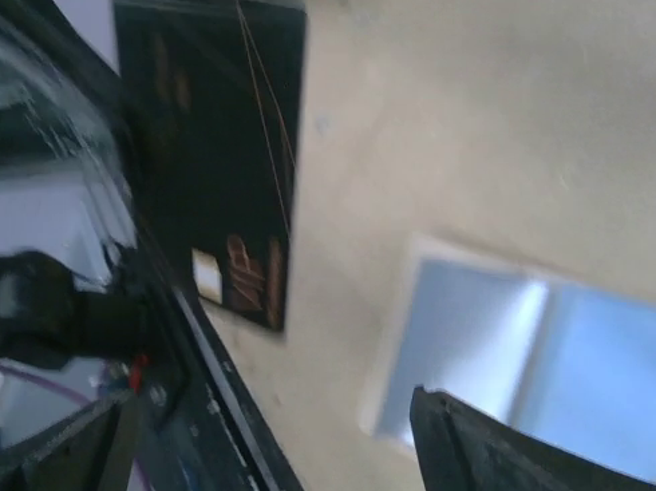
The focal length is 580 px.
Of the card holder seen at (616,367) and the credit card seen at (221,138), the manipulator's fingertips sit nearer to the credit card.
